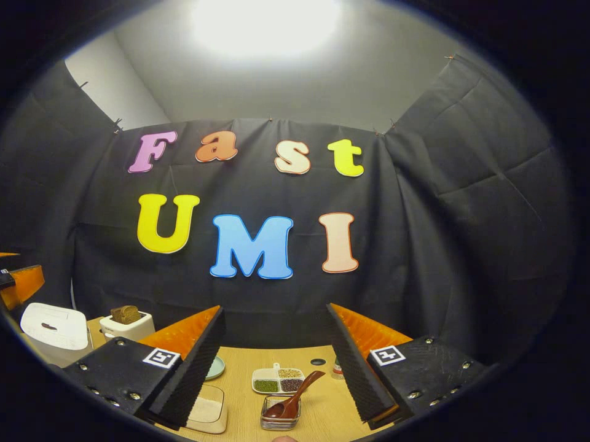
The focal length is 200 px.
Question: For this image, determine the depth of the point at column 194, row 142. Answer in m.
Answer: Looks like 0.914 meters.

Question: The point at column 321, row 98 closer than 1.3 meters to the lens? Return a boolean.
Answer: false

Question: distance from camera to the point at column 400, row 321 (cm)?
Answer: It's about 68.0 centimeters away.

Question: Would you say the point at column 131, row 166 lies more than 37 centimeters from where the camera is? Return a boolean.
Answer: true

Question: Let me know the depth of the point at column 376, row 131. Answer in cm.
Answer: I'd say 123.8 centimeters.

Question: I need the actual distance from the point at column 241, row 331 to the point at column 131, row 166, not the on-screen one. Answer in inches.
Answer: Estimated: 43.5 inches.

